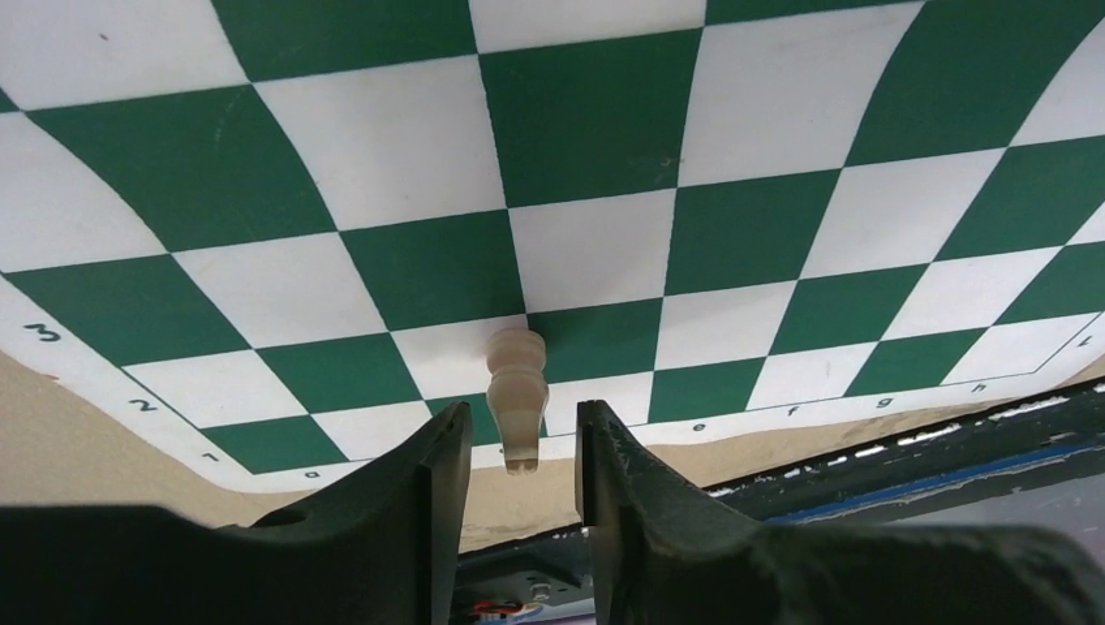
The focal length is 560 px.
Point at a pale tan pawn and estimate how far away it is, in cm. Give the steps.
Position in the image: (516, 345)
Edges: (517, 330), (517, 474)
Size in pixels = 474 − 330 = 144 px
True size ≈ 3.8 cm
Distance from the camera = focal length × true size / size in pixels = 560 × 3.8 / 144 = 14.8 cm
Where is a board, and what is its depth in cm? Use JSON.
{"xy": [761, 192], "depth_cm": 12.3}
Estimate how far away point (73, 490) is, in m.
0.21
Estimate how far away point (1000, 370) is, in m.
0.20
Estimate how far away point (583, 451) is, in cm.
13.0
